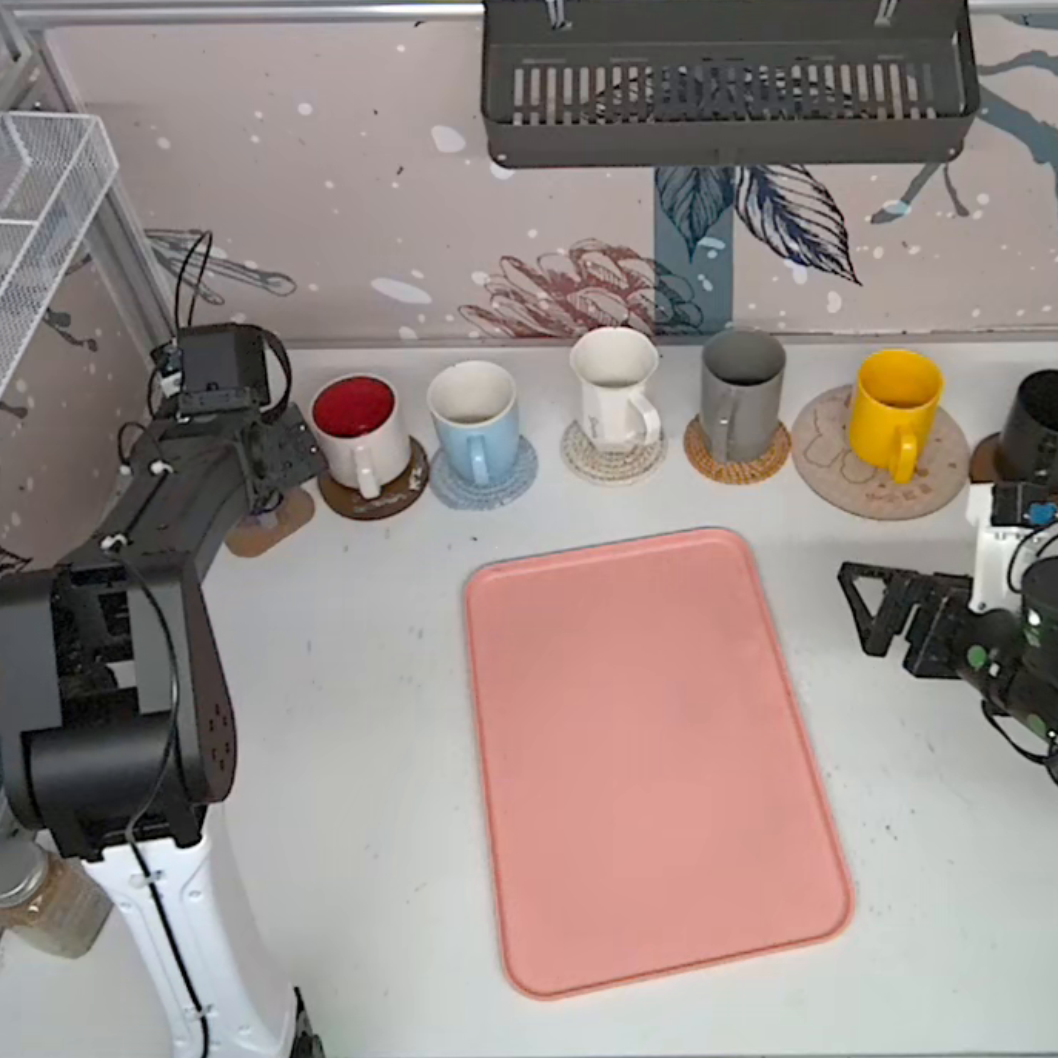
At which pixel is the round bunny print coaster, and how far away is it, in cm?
(821, 422), 115.2 cm
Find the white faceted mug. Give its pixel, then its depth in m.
(612, 367), 1.092 m
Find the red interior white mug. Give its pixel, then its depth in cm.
(362, 444), 104.3 cm
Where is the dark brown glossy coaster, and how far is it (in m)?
(401, 496), 1.094 m
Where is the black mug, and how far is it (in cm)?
(1052, 421), 103.0 cm
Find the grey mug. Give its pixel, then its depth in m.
(743, 374), 1.057 m
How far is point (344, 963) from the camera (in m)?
0.829
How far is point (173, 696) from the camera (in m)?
0.532
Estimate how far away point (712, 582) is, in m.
1.039
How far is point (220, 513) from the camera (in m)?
0.686
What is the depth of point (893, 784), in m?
0.915
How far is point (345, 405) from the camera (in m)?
1.062
